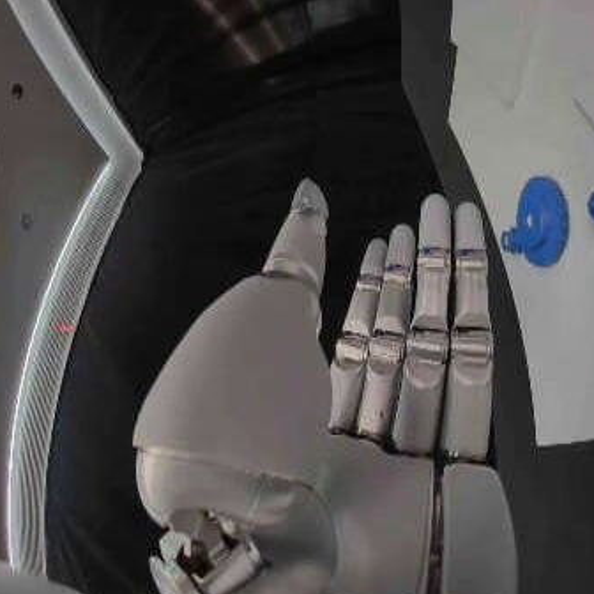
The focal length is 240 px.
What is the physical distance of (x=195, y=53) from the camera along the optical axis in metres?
1.055

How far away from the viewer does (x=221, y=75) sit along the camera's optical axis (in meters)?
1.152

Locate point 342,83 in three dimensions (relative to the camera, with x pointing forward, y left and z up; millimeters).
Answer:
(1052, -225, 879)

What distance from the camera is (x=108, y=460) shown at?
2.560 feet

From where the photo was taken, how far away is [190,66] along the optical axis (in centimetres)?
111.2

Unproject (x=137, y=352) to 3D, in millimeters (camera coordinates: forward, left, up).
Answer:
(911, 692, -192)

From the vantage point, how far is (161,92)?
48.69 inches

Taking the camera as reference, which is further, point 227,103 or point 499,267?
point 227,103

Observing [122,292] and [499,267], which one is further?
[122,292]

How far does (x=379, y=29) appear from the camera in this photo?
2.785 feet

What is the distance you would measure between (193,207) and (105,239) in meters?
0.860

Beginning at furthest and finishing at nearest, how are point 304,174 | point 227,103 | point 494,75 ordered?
1. point 227,103
2. point 304,174
3. point 494,75

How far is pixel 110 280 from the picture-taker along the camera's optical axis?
3.897 ft

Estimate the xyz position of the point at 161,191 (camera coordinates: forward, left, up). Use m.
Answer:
(1.293, 0.823, 0.508)

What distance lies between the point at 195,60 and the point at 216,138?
16.32 inches

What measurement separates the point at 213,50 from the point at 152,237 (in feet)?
2.956

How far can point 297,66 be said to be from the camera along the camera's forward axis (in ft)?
3.534

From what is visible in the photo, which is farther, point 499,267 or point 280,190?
point 280,190

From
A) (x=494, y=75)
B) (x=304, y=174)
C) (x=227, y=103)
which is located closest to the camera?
(x=494, y=75)

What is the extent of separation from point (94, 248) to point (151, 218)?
538 mm

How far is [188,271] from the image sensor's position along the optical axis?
95.5 cm

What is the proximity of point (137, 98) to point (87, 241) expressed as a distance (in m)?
0.851

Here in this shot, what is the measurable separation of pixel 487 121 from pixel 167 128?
1866mm
